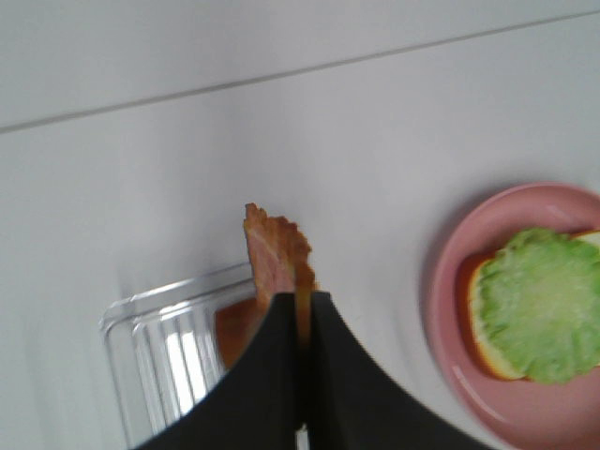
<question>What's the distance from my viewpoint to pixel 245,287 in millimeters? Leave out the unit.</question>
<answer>355</answer>
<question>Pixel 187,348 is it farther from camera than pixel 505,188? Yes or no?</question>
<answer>No.</answer>
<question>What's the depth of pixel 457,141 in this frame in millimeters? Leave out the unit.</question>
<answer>400</answer>
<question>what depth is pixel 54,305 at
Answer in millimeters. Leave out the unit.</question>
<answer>336</answer>
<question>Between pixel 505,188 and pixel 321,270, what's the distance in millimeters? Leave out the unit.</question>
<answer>176</answer>
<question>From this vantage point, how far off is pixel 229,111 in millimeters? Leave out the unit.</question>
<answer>376</answer>
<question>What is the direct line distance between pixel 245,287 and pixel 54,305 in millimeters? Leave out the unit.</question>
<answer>136</answer>
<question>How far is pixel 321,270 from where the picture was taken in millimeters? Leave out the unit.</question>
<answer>367</answer>
